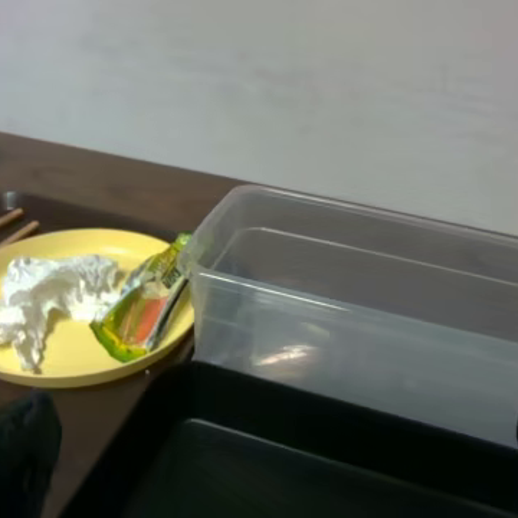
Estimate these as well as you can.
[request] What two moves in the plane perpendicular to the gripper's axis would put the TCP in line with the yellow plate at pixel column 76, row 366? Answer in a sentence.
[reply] The in-plane displacement from the gripper axis to the yellow plate at pixel column 76, row 366 amounts to 13.6 cm to the left and 12.4 cm down.
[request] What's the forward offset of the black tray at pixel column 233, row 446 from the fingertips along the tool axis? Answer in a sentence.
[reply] Looking down the gripper's axis, the fingertips are behind the black tray at pixel column 233, row 446 by 13.1 cm.
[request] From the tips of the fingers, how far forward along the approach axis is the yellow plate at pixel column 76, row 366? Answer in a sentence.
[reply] The gripper's remaining advance to be level with the yellow plate at pixel column 76, row 366 is 17.9 cm.
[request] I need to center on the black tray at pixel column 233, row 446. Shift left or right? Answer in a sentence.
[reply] Relative to my fingers, the black tray at pixel column 233, row 446 is on my left.
